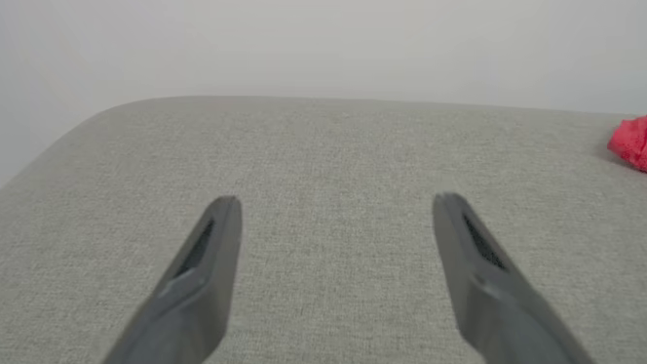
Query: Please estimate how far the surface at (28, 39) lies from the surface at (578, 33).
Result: 26.8in
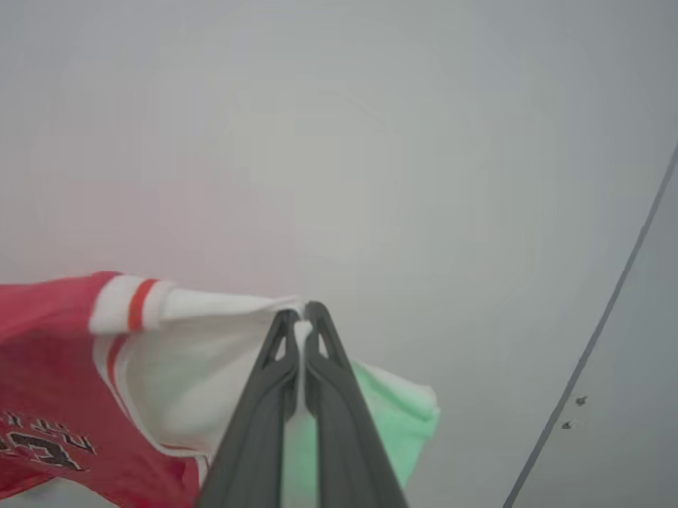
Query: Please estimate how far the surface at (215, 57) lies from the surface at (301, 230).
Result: 5.4in
